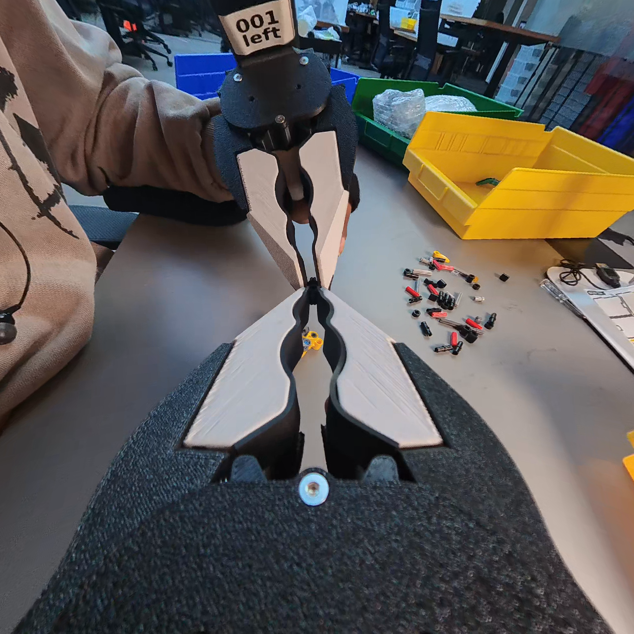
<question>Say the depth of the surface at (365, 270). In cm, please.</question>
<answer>31 centimetres</answer>
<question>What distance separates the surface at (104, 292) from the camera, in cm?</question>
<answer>24 centimetres</answer>
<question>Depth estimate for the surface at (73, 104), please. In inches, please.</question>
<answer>10 inches</answer>
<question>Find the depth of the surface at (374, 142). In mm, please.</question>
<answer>542 millimetres</answer>
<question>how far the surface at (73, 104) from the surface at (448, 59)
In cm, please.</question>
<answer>396 centimetres</answer>
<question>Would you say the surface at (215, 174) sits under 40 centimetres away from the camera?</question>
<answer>yes</answer>
